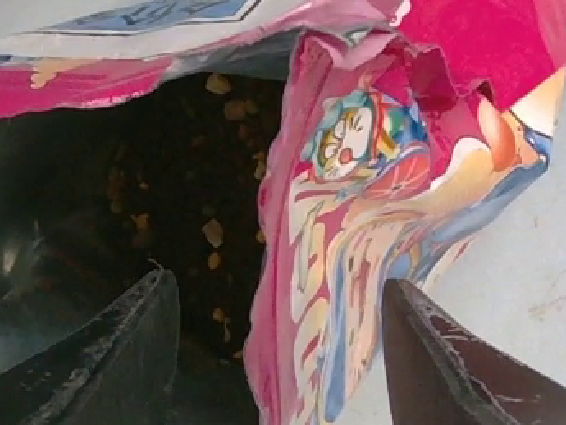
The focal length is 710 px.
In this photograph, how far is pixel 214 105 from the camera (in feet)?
1.197

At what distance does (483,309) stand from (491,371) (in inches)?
14.33

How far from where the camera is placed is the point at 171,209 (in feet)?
1.261

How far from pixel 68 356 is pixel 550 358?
0.389 m

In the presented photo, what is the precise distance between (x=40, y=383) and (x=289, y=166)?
8.9 centimetres

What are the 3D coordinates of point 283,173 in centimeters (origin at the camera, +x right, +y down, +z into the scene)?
(0.0, -0.9, 16.4)

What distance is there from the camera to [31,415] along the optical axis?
3.05 inches

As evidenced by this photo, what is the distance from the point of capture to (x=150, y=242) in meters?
0.388

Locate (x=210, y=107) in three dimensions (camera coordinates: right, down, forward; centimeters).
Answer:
(-3.7, -5.4, 36.6)

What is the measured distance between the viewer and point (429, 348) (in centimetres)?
9.8

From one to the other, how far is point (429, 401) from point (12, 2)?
553mm

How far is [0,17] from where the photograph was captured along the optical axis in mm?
559

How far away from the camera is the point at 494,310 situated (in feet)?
1.428

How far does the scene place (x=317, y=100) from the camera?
0.543ft

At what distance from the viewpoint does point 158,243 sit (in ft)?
1.273

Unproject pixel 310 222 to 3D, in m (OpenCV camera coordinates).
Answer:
(0.007, 0.002, 0.177)
